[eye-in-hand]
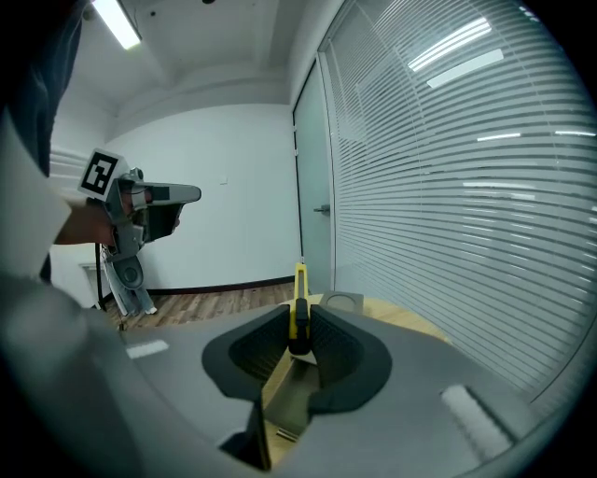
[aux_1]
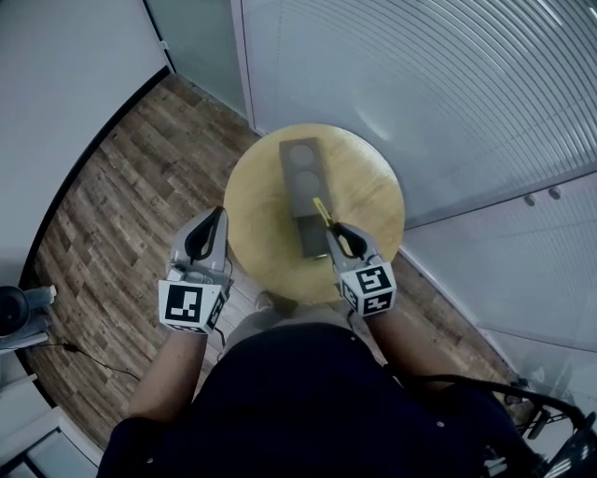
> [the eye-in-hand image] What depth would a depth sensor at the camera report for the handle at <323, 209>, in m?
approx. 0.99m
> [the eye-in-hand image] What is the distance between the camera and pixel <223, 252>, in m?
approx. 1.65m
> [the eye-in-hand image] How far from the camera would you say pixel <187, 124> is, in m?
approx. 1.19m
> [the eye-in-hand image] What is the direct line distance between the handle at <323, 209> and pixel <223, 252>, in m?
approx. 1.37m
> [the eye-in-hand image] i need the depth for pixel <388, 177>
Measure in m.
approx. 0.45m
